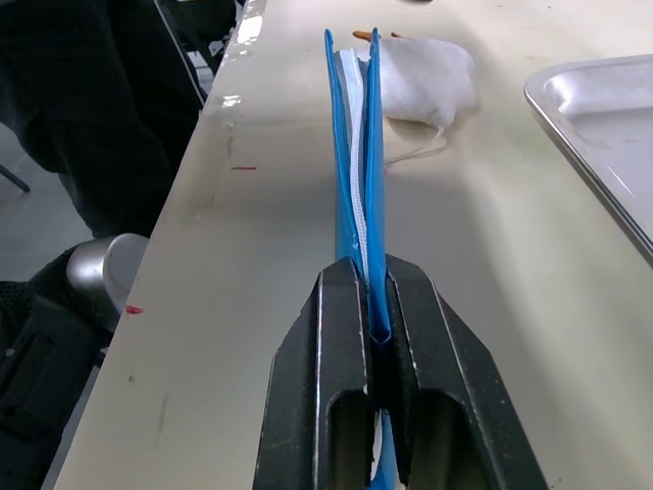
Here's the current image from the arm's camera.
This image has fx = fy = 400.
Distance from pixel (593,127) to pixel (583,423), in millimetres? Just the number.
199

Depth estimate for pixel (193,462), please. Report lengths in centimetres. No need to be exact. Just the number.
13

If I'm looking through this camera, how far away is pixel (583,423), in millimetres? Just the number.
132

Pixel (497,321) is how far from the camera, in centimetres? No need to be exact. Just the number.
16

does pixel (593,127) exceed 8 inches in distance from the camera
Yes.

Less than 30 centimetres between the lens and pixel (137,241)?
No.

